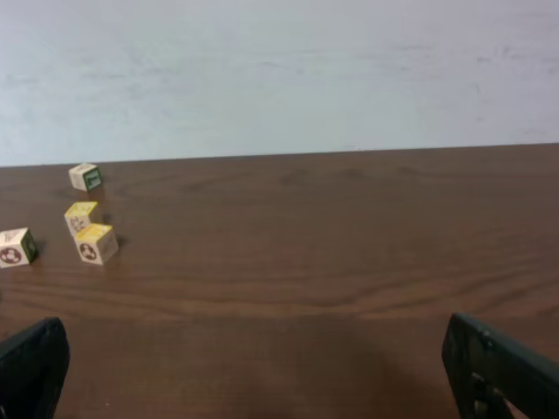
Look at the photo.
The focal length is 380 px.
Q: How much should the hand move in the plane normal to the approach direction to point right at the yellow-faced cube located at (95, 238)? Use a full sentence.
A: It's 15.9 centimeters left and 11.9 centimeters down in the gripper's frame.
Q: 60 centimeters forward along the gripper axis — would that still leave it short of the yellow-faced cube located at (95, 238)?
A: No.
